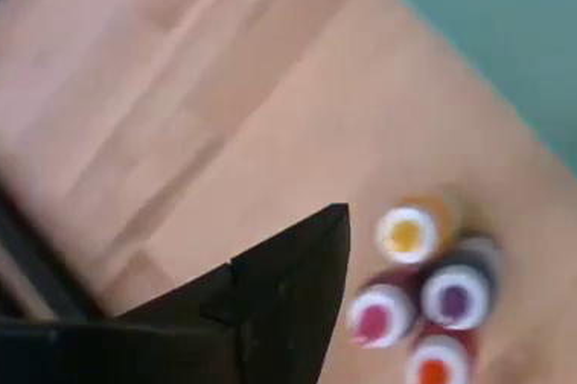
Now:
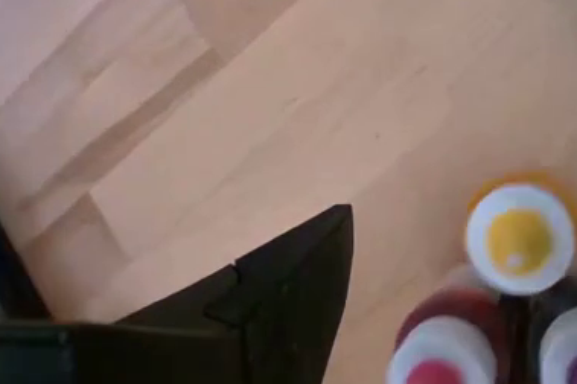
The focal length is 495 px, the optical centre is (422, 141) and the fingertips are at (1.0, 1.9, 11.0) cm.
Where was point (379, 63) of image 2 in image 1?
[330, 134]
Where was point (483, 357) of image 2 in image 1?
[400, 304]
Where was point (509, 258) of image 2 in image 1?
[424, 246]
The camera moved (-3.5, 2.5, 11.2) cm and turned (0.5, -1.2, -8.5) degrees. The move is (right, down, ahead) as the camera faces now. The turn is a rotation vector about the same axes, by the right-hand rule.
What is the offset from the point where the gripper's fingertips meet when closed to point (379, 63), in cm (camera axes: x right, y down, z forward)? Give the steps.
In image 1: (330, 134)
Lens distortion: small
With the camera's turn undone = (330, 134) rotated by (-0.5, 1.2, 8.5) degrees = (342, 126)
Parallax in y = 126 - 63 = 63 px
Pixels from centre = 126 - 141 = -15 px
Depth = (focal length · move down - pixels from centre · move ahead) / parallax = (495 · 2.5 - (-15) · 11.2) / 63 = (1237.5 - (-168)) / 63 = 1405.5 / 63 = 22.3 cm
Right of the camera = (x - centre x) · depth / focal length = (379 - 422) · 22.3 / 495 = -1.9 cm
Down from the camera = (y - centre y) · depth / focal length = (63 - 141) · 22.3 / 495 = -3.5 cm
Offset = (right, down, depth) - fingertips = (-1.9, -3.5, 22.3) - (1.0, 1.9, 11.0) = (-2.9, -5.4, 11.3) cm
Would the fingertips close on that exact spot? no
